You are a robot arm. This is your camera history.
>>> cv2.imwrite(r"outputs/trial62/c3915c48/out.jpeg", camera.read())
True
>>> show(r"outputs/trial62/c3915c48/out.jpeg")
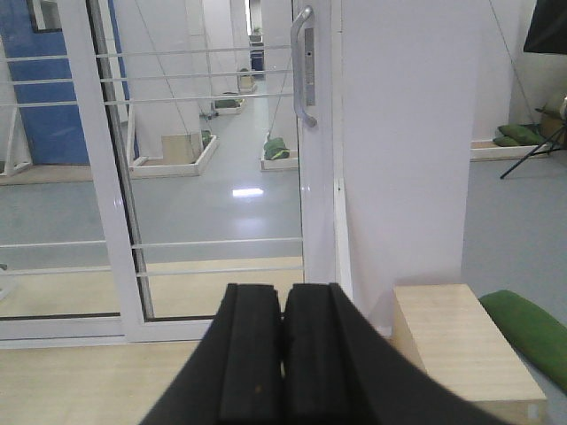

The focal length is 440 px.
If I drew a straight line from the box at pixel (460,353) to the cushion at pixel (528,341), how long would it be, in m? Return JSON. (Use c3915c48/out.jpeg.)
{"value_m": 0.47}
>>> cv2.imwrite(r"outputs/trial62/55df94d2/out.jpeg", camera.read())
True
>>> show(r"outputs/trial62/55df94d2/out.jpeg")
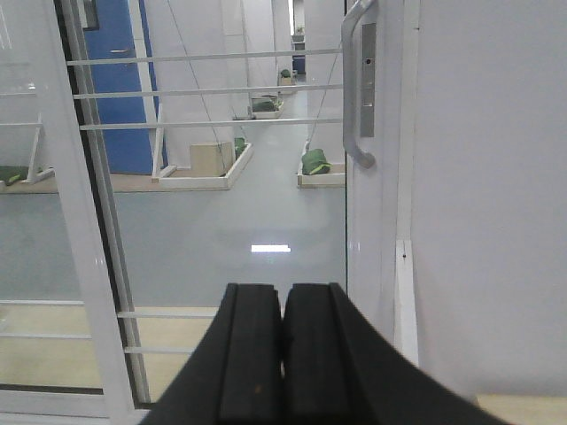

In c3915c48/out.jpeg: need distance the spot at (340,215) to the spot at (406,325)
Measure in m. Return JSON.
{"value_m": 0.37}
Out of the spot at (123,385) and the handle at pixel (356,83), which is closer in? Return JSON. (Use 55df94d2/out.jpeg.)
{"value": "handle at pixel (356,83)"}
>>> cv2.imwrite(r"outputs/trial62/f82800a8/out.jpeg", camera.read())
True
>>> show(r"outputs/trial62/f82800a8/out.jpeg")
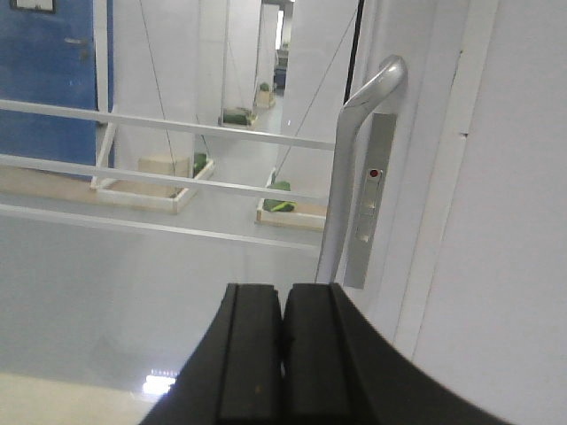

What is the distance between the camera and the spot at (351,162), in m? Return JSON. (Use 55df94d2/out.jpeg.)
{"value_m": 0.91}
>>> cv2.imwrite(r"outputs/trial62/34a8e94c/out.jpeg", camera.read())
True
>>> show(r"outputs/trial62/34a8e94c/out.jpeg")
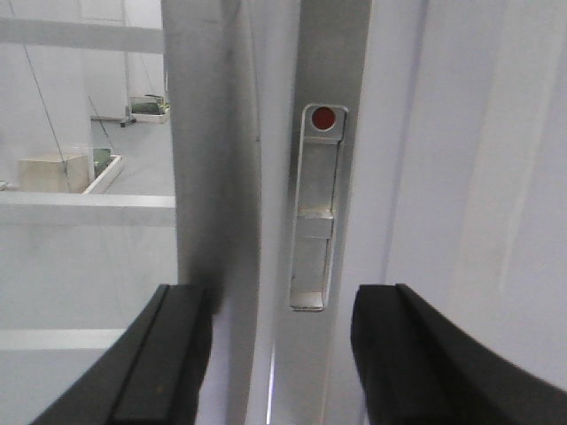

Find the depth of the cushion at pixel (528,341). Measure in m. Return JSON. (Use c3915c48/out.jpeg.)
{"value_m": 1.43}
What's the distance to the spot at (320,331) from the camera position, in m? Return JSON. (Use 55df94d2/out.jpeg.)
{"value_m": 0.09}
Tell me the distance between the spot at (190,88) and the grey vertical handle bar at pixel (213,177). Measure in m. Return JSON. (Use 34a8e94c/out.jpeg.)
{"value_m": 0.04}
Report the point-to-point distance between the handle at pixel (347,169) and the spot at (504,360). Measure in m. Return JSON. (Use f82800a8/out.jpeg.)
{"value_m": 0.35}
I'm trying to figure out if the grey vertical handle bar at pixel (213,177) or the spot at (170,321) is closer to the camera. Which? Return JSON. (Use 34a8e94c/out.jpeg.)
{"value": "spot at (170,321)"}
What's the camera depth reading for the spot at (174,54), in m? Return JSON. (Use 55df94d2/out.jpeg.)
{"value_m": 0.90}
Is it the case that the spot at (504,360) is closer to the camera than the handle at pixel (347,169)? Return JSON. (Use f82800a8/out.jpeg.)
{"value": false}
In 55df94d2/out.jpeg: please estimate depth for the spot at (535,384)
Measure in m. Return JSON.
{"value_m": 1.00}
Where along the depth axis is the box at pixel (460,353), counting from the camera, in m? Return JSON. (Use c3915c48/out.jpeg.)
{"value_m": 1.11}
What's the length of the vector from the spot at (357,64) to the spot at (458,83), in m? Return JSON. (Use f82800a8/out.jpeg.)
{"value_m": 0.11}
